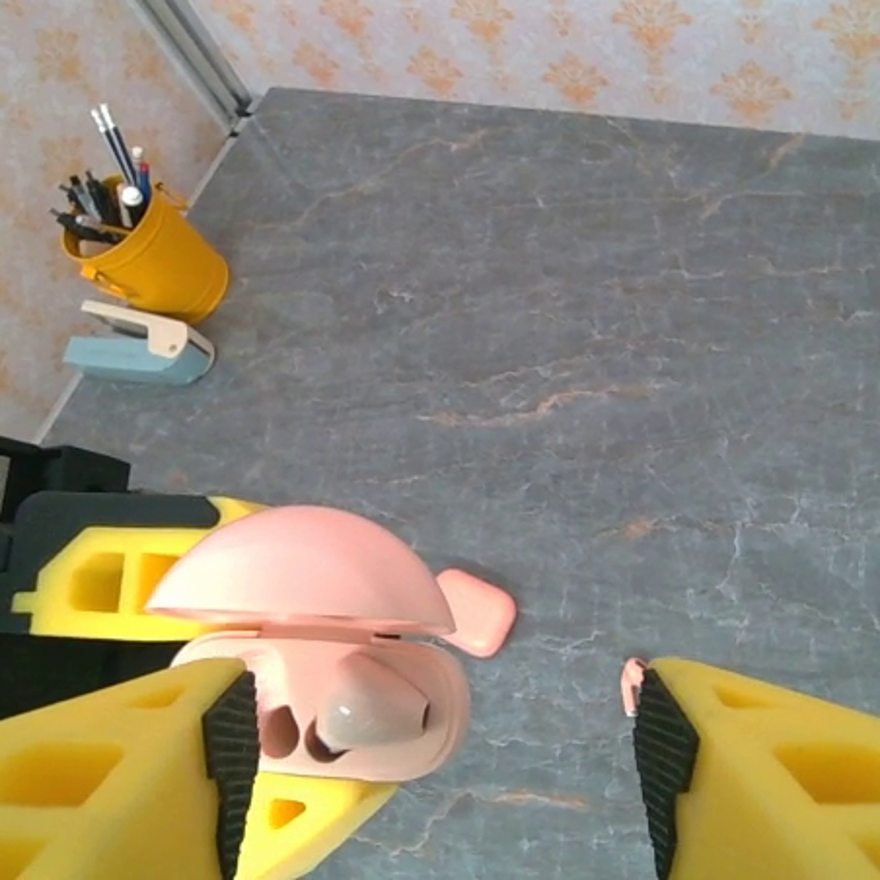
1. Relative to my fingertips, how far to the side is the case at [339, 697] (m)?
left by 0.016 m
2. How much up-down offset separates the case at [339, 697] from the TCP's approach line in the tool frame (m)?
down by 0.019 m
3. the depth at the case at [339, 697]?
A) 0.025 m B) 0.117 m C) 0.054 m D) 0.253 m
B
